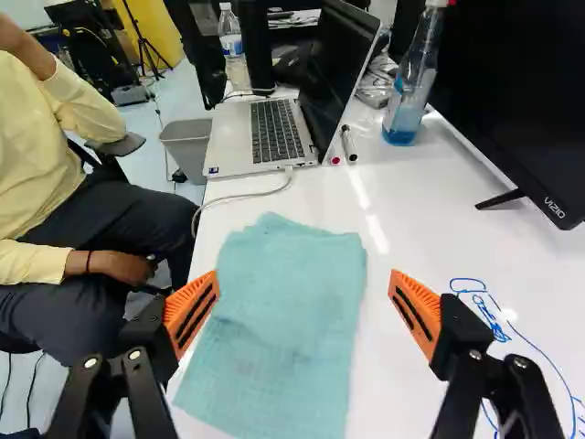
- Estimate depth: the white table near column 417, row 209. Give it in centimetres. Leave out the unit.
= 35.2
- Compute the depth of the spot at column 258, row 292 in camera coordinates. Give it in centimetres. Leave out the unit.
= 25.6
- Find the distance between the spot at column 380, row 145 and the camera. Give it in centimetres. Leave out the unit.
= 46.5
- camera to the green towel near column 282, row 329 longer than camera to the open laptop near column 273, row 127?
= No.
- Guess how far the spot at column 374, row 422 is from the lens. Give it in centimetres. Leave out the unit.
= 19.2
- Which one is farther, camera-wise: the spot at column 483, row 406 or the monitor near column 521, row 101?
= monitor near column 521, row 101
